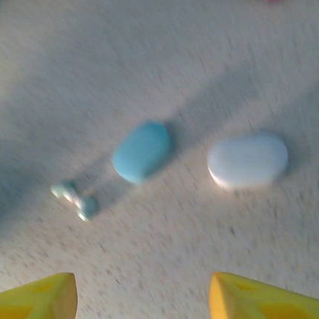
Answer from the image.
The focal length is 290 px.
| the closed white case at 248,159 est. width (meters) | 0.041 |
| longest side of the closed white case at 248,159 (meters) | 0.059 |
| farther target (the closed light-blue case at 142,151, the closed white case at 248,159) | closed light-blue case |
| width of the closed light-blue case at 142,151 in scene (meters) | 0.059 |
